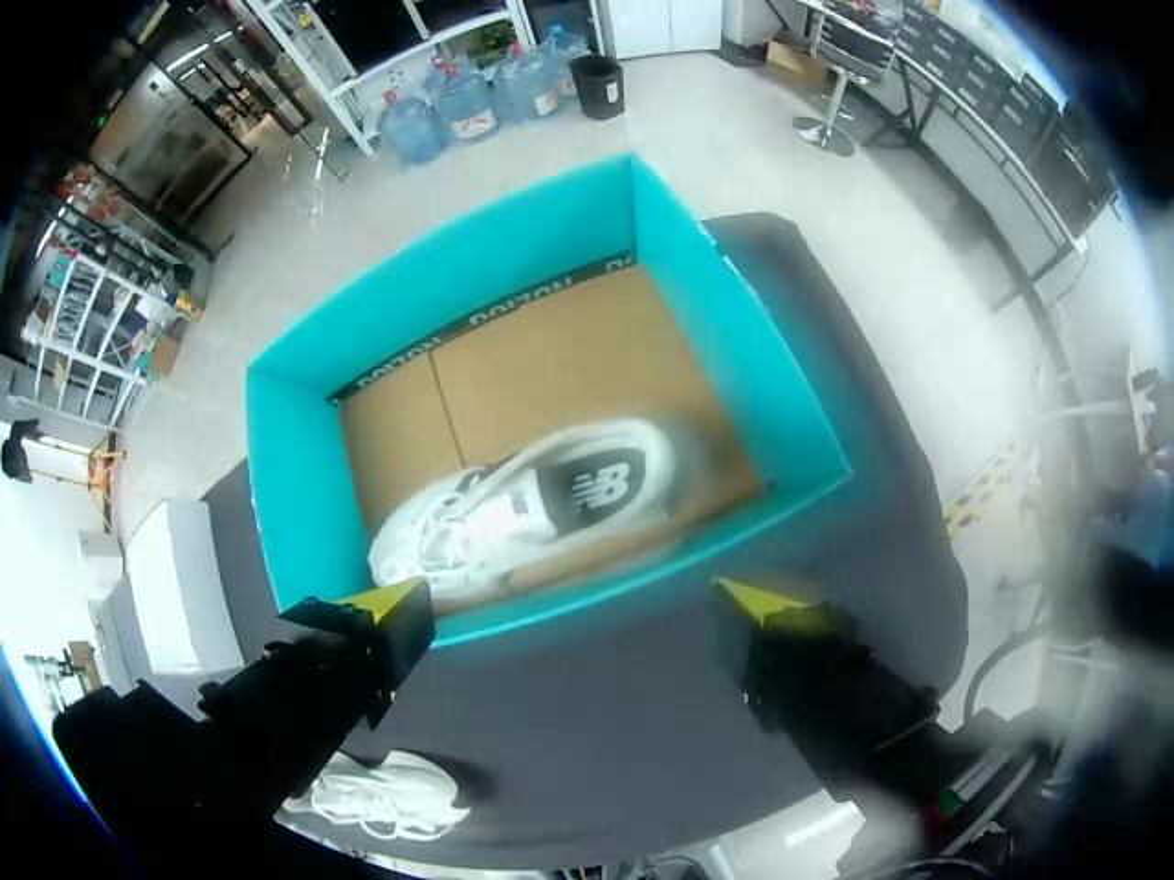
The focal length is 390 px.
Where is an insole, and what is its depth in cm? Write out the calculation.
Pixel: (584, 490)
Endpoints: (587, 454), (603, 520)
Apparent size = sqrt((603 - 587)**2 + (520 - 454)**2) = 68 px
Actual size ~ 4.9 cm
Depth = focal length * actual size / apparent size = 390 * 4.9 / 68 = 28.1 cm
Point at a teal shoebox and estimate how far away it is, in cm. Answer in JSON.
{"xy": [609, 211], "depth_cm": 29.8}
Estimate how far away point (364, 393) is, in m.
0.405
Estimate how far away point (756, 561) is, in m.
0.318
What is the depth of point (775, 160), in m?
1.160
